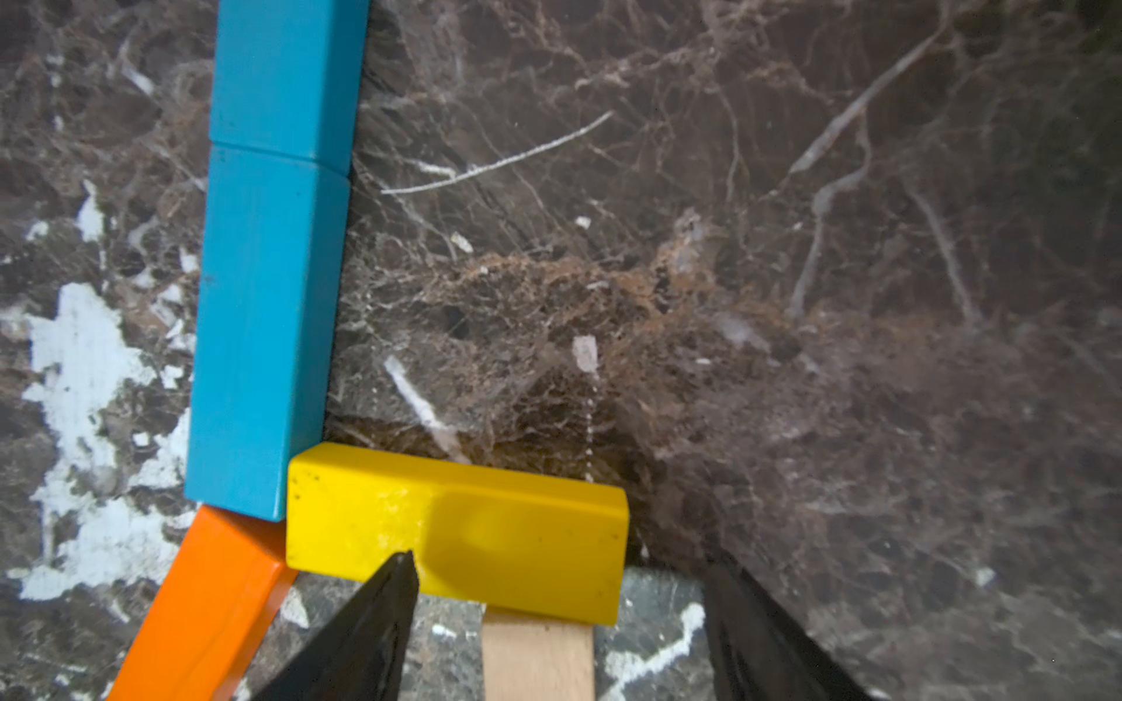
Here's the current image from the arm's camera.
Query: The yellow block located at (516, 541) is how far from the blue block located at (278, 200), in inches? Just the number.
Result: 3.9
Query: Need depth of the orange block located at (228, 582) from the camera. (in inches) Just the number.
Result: 4.4
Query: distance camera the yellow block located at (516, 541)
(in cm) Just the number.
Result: 10.0
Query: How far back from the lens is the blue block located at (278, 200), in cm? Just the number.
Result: 9.8
